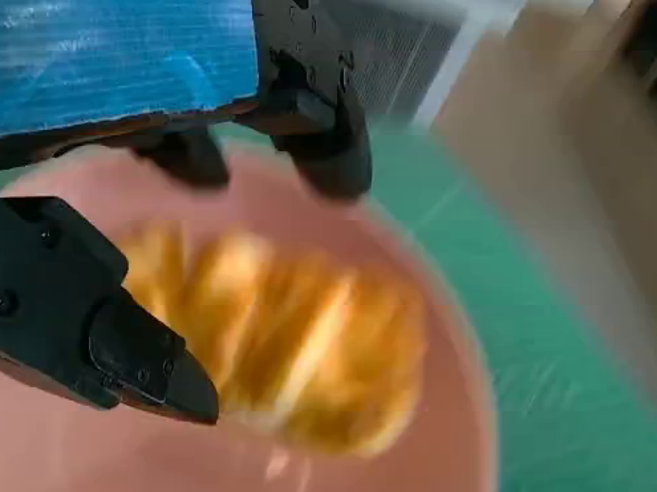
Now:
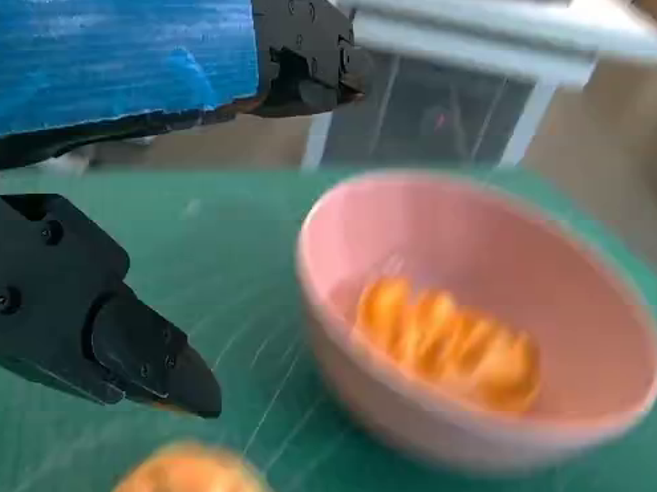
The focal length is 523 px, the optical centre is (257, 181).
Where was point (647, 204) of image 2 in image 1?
[564, 153]
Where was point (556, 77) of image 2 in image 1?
[485, 16]
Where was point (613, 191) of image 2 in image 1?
[535, 139]
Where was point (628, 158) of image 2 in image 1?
[553, 106]
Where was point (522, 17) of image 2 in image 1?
out of view
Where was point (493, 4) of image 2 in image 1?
out of view
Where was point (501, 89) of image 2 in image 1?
[428, 28]
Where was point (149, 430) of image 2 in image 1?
out of view
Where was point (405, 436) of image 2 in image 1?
out of view
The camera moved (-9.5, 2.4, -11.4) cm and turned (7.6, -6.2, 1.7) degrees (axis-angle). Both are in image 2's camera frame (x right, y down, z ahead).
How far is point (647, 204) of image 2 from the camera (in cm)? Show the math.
Match in image 1: (564, 153)
Lens distortion: small
With the camera's turn undone = (564, 153) rotated by (-7.6, 6.2, -1.7) degrees = (646, 212)
Disparity in y = 212 - 204 = 8 px, too small to triangulate
Depth by eye ≈ 206.3 cm
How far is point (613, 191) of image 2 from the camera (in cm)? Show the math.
Match in image 1: (535, 139)
Lens distortion: small
With the camera's turn undone = (535, 139) rotated by (-7.6, 6.2, -1.7) degrees = (611, 198)
Disparity in y = 198 - 191 = 7 px, too small to triangulate
Depth by eye ≈ 210.3 cm
